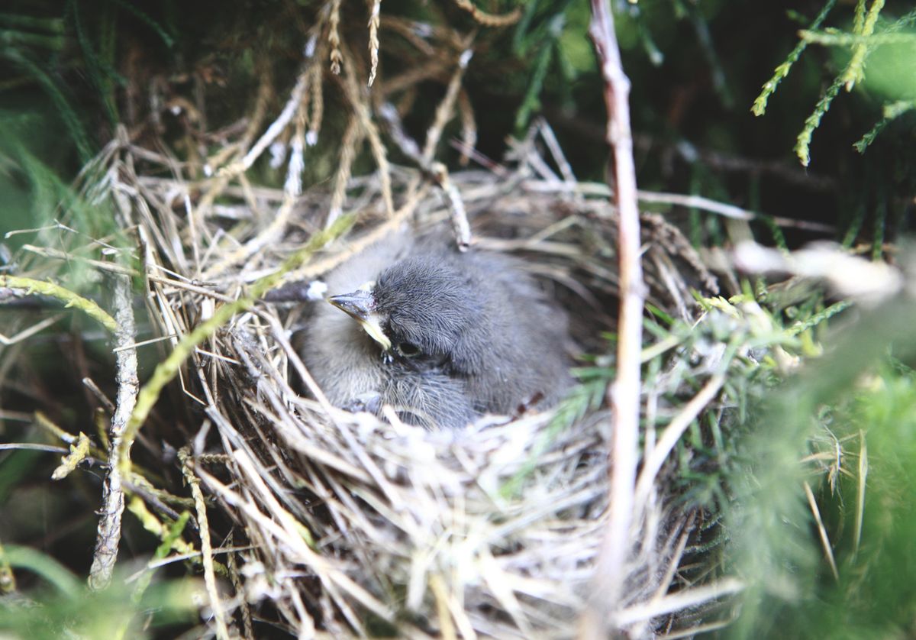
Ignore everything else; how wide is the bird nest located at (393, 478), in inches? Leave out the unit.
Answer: 4.8
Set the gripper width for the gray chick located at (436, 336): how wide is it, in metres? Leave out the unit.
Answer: 0.051
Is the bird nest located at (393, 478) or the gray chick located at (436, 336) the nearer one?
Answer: bird nest
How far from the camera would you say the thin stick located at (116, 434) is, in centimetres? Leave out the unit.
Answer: 17.0
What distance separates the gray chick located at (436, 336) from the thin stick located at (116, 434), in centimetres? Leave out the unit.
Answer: 8.1
